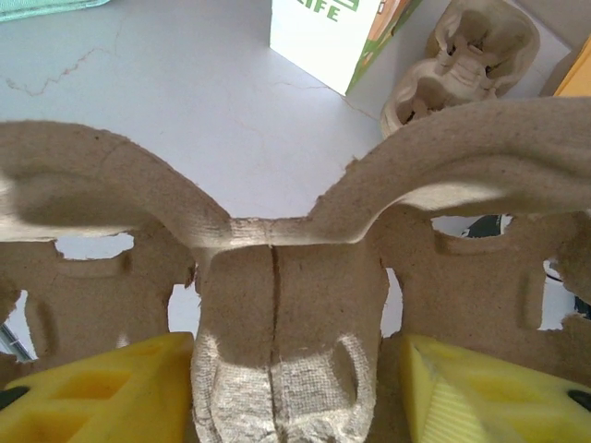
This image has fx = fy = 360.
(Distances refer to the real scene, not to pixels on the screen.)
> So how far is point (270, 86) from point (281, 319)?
It's about 15.5 in.
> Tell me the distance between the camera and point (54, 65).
Around 15.7 in.
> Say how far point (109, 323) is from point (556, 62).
My estimate is 23.1 in.
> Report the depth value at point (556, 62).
Approximately 18.4 in.
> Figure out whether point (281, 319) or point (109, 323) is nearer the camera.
That would be point (281, 319).
